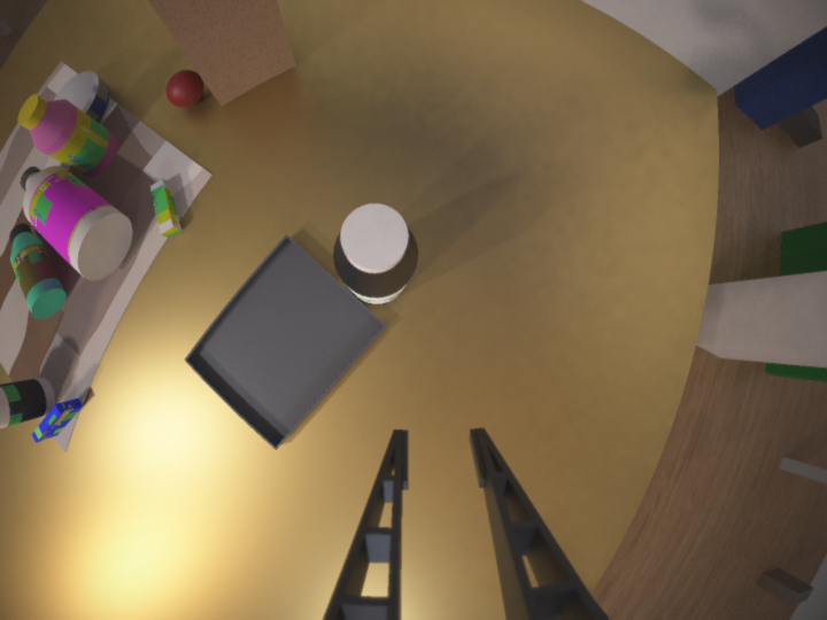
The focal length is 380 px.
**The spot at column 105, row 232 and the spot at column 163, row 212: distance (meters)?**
Around 0.06 metres

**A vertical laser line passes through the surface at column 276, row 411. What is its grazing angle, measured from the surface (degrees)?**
Around 90 deg

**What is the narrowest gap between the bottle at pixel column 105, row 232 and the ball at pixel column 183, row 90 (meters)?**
Around 0.11 metres

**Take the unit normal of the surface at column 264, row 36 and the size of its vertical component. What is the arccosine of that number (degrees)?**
Around 90 deg

